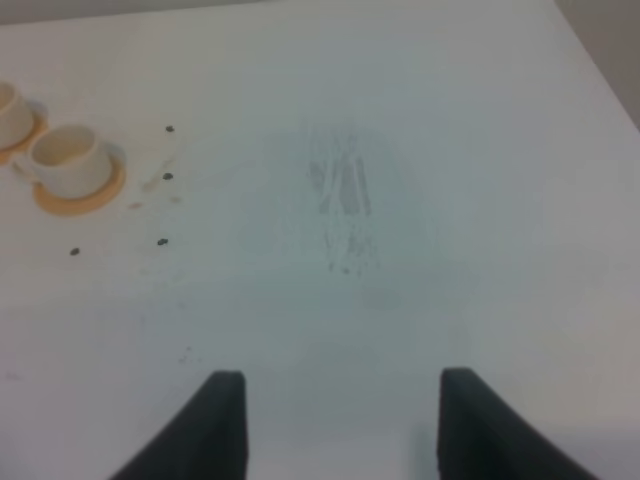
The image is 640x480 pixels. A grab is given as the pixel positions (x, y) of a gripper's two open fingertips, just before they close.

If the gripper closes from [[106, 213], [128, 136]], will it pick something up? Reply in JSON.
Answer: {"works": false, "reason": "slips"}

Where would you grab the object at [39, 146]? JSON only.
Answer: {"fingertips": [[31, 203], [112, 143]]}

